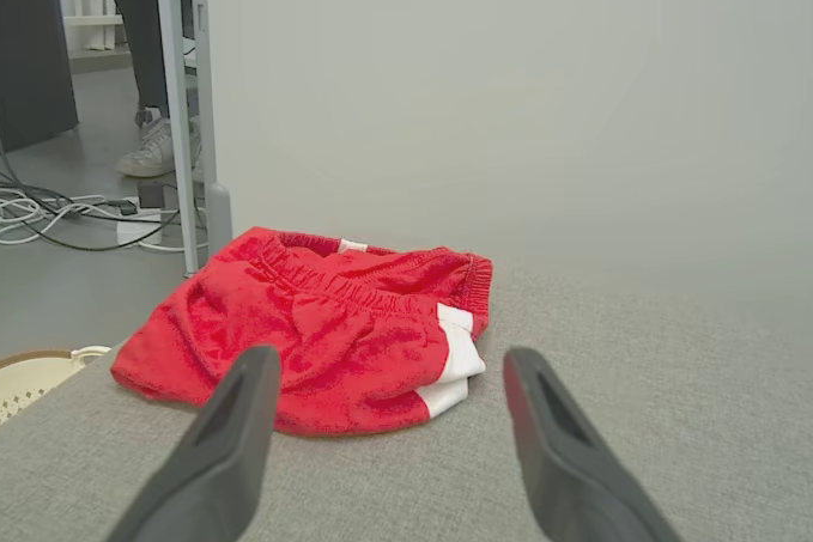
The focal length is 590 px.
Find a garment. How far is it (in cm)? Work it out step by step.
Pixel: (316, 341)
Endpoints: (148, 317), (478, 353)
Apparent size = √((478 − 148)² + (353 − 317)²) = 332 px
Real size ≈ 18.3 cm
Depth = focal length × real size / apparent size = 590 × 18.3 / 332 = 32.5 cm
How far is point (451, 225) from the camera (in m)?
0.85
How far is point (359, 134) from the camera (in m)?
0.84
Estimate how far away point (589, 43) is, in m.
0.68
